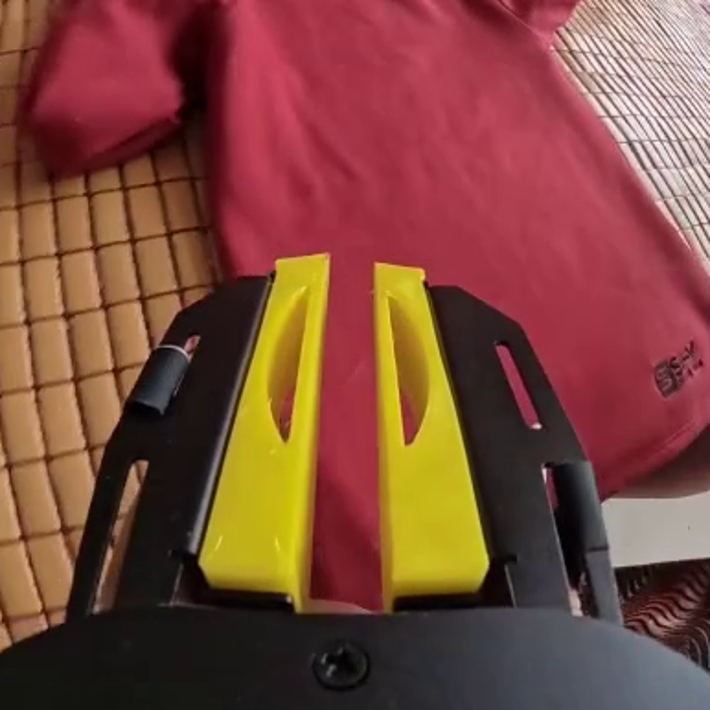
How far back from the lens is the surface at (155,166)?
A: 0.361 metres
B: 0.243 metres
A
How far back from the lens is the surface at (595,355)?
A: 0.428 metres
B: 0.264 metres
A
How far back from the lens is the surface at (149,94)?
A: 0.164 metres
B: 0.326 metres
B
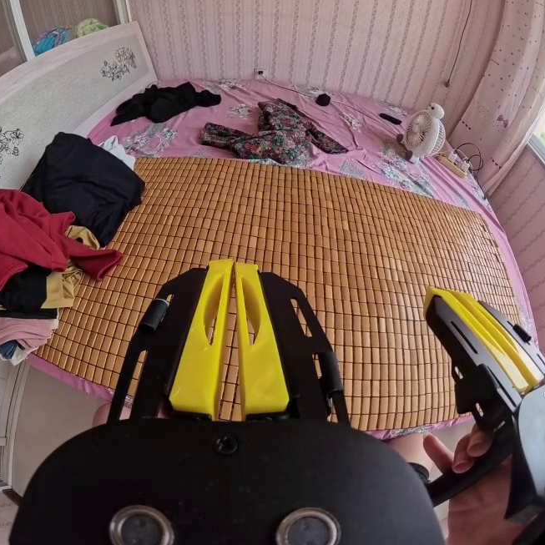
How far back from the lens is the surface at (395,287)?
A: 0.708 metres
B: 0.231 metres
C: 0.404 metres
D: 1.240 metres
A
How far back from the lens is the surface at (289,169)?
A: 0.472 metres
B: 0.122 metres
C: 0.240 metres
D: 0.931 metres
D
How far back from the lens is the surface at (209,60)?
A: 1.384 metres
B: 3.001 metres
A
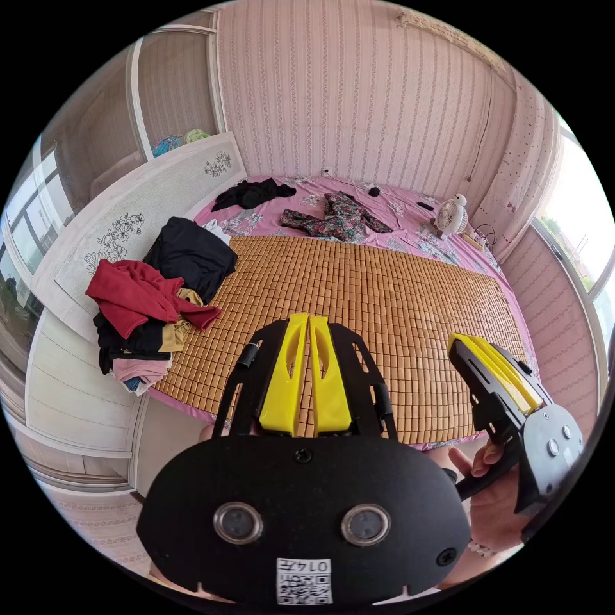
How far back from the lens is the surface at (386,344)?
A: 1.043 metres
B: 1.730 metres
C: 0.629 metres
C
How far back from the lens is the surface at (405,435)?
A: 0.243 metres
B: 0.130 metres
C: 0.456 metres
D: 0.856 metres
C
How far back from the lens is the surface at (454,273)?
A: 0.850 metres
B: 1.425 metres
A
